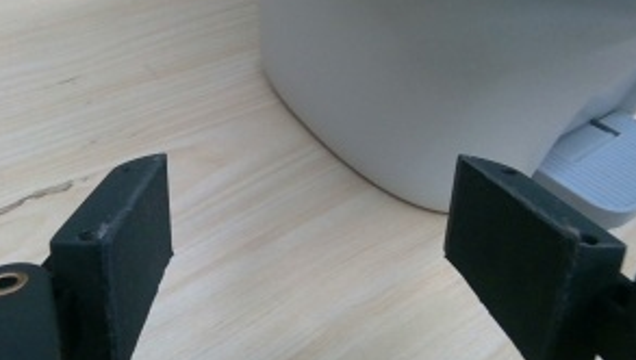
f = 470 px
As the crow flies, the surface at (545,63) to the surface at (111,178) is 136 millimetres.
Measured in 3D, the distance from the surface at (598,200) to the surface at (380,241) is 83 millimetres.
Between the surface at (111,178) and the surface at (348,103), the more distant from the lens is the surface at (348,103).
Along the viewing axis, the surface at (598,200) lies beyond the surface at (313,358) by 26 millimetres.
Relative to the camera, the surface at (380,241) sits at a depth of 201 millimetres.
